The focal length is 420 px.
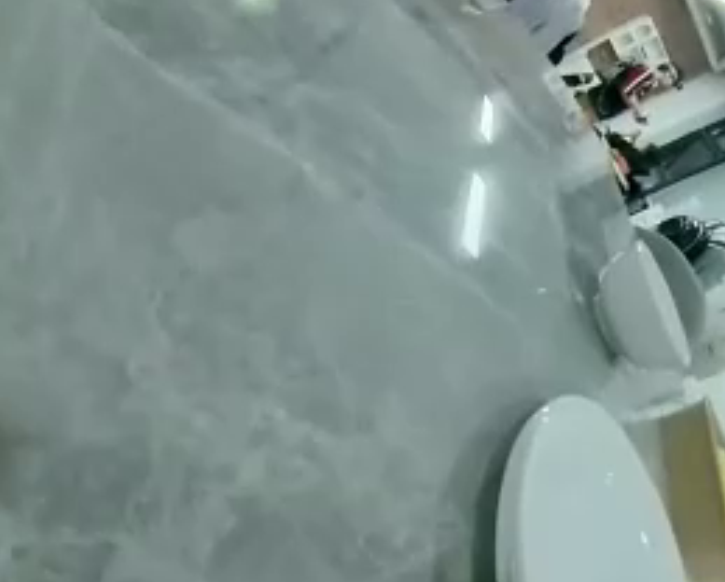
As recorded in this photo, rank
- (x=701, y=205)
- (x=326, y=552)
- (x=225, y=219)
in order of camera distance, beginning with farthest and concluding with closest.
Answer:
1. (x=701, y=205)
2. (x=225, y=219)
3. (x=326, y=552)

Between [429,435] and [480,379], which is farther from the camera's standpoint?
[480,379]

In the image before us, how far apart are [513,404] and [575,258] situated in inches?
7.41

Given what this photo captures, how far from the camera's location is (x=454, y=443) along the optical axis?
11.8cm

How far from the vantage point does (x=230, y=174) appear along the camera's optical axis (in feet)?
0.385

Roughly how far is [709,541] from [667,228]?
2.626 metres

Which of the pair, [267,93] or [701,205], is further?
[701,205]

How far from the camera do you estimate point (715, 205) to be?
11.774ft

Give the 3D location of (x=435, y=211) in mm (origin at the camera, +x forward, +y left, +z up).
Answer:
(177, -28, 33)

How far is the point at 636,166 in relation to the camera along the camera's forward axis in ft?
13.730

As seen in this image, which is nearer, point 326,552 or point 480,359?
point 326,552

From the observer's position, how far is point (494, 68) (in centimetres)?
36.2

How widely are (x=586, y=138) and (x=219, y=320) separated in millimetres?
691

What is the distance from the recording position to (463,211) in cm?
19.6

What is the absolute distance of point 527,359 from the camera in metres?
0.172

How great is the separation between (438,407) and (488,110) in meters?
0.244

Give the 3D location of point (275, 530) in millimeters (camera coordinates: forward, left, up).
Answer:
(71, 18, -41)

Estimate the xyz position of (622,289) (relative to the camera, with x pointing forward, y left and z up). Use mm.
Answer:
(239, -161, 9)

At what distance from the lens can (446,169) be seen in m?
0.204

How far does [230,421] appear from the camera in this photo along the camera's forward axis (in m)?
0.079

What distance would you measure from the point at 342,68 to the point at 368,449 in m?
0.152

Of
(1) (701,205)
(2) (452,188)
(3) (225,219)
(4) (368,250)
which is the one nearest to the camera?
(3) (225,219)

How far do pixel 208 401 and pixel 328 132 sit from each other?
104 mm
